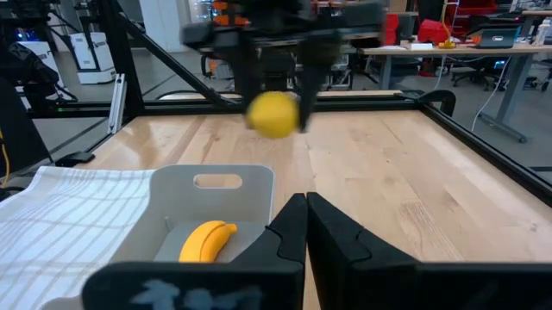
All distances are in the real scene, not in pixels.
| pixel <39, 276> ↔ pixel <349, 15> distance | 0.352 metres |
| nearer of pixel <34, 164> and pixel <117, 270> | pixel <117, 270> |
| pixel <353, 209> z-depth | 0.368 metres |
| dist pixel <9, 105> to pixel <353, 209> | 2.661 metres |
| 3D dist pixel <117, 270> to pixel <532, 119> | 3.895 metres |
| pixel <532, 119> distance from viewpoint | 2.856 metres |
| distance from camera to pixel <39, 276> | 0.258 metres |
| depth to pixel <9, 105> | 2.017 metres |
